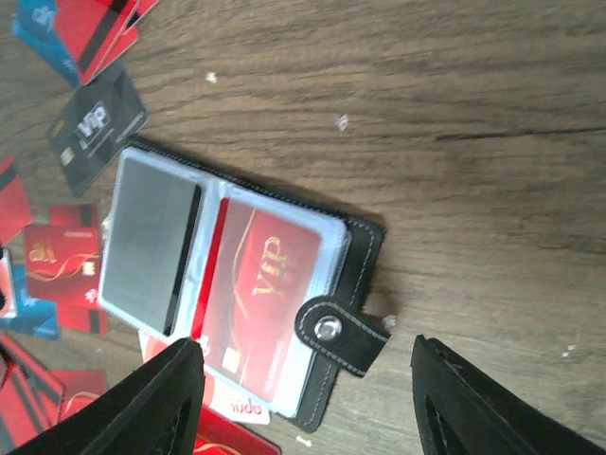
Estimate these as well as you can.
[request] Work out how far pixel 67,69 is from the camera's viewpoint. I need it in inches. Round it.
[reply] Approx. 9 inches.
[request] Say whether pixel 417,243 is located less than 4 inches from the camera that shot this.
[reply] No.
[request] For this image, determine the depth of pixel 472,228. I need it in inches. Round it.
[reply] Approx. 5 inches.
